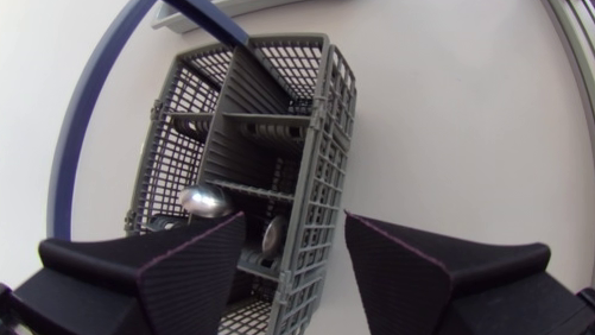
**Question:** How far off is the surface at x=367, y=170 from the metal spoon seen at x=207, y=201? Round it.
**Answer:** 15 cm

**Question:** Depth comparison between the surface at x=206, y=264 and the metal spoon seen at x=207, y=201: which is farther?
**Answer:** the metal spoon seen at x=207, y=201

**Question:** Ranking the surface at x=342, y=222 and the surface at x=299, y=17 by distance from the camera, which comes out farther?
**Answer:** the surface at x=299, y=17

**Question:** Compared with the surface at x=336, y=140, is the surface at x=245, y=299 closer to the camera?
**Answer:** nope

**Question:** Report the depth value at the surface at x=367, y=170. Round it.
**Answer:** 25 cm

